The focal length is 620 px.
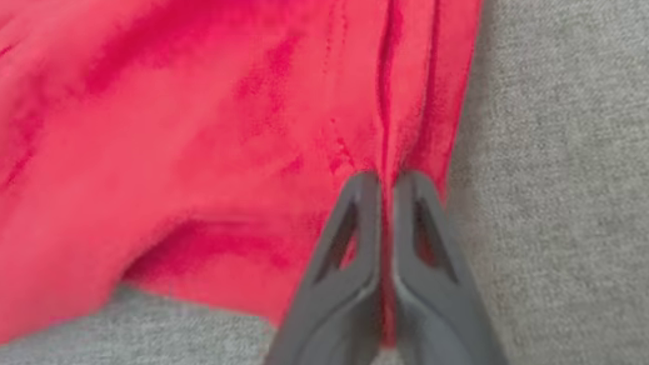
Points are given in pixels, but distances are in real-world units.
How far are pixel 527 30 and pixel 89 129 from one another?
0.114 metres

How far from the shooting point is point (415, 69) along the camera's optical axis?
0.127m

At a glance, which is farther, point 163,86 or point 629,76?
point 163,86

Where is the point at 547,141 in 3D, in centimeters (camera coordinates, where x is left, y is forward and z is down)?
(-4.7, 12.6, -0.8)

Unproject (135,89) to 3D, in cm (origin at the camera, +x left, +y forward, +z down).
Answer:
(4.8, 16.5, -2.4)

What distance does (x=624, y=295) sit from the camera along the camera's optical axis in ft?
0.366

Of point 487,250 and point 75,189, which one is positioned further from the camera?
point 75,189

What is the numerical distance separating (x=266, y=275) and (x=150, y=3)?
73 millimetres

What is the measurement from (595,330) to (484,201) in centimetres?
3.3

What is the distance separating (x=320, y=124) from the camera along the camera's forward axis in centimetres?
14.0

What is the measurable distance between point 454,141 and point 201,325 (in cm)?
7.0

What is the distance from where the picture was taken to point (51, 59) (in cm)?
16.7

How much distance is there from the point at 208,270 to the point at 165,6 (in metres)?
0.065

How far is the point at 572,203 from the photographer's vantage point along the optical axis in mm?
120

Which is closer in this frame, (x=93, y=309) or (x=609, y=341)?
(x=609, y=341)

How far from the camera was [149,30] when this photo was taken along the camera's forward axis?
160 mm

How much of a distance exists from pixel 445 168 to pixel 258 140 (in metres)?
0.046

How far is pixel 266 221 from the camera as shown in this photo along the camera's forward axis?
14.0 centimetres

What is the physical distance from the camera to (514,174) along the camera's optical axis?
0.416ft

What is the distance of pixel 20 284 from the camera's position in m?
0.163

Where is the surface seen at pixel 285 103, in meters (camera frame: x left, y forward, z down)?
(0.009, 0.146, -0.019)
